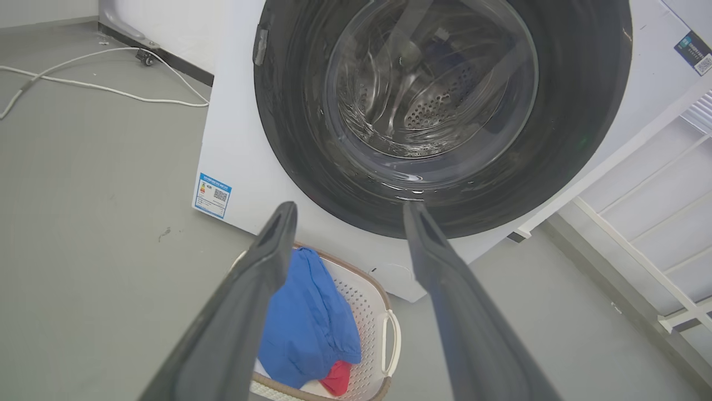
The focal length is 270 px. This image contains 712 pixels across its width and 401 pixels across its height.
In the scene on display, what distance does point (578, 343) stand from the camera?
3.241 ft

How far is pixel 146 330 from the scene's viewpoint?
458 mm

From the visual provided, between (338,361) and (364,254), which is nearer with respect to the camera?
(338,361)

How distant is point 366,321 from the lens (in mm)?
563

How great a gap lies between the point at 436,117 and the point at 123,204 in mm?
687

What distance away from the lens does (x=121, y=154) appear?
678 mm

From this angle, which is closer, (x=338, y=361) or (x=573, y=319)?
(x=338, y=361)

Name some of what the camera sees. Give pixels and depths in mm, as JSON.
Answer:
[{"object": "white rack", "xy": [656, 223], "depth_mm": 1396}]

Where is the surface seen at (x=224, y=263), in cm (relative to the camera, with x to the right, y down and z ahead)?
(-29.0, 16.0, 60.2)

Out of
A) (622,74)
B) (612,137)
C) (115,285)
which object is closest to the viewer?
(622,74)

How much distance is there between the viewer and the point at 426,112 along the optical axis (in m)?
0.460

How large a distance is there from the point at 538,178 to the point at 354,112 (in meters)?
0.314

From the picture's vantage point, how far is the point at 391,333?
55.3 cm

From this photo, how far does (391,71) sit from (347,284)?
1.387 ft

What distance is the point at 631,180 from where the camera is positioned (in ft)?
4.621

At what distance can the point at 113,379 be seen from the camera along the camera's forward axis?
394mm

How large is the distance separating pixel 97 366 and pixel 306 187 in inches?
16.91

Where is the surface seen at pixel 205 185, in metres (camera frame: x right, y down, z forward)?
(-0.317, -0.014, 0.576)
